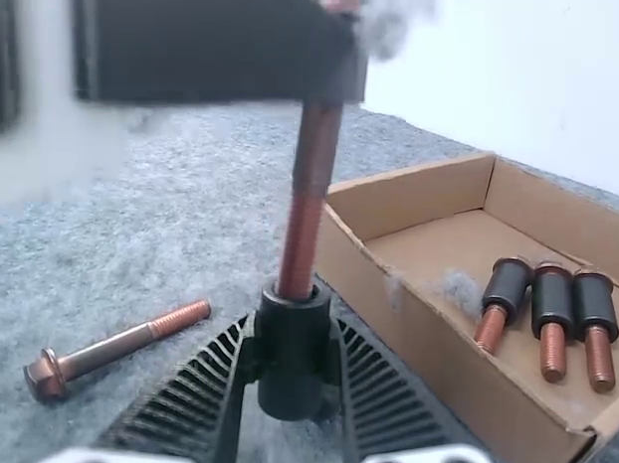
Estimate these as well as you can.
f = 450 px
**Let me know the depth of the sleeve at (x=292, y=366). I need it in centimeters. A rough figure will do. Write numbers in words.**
twelve centimetres

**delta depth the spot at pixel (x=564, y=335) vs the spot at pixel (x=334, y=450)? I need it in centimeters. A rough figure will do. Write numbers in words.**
five centimetres

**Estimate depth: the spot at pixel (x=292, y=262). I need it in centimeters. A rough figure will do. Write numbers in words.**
eleven centimetres

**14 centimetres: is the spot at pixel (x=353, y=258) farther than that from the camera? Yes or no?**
yes

